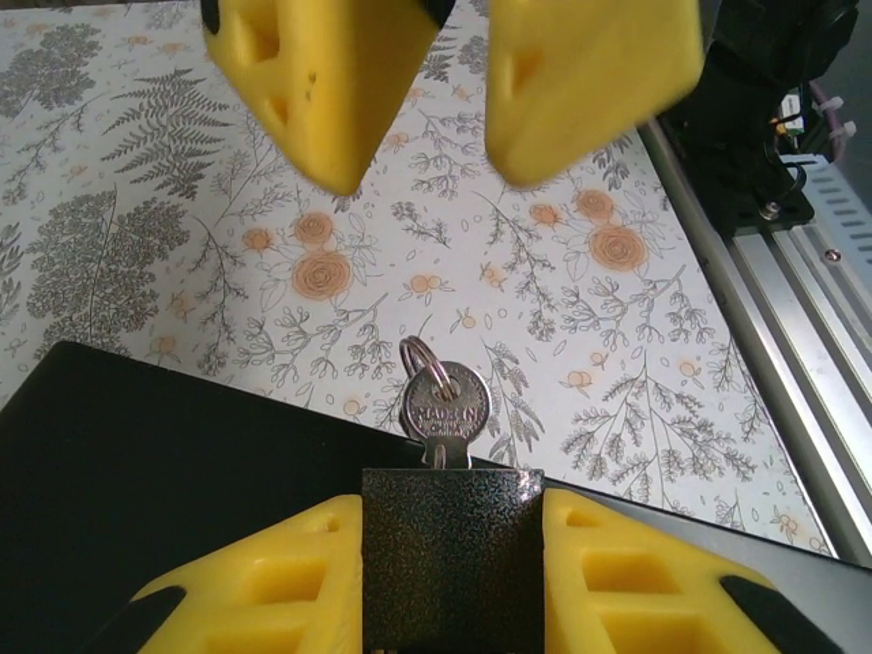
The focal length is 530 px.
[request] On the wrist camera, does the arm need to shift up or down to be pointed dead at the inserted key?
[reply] up
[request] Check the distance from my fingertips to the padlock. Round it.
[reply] about 1 cm
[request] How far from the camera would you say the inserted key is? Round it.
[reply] about 10 cm
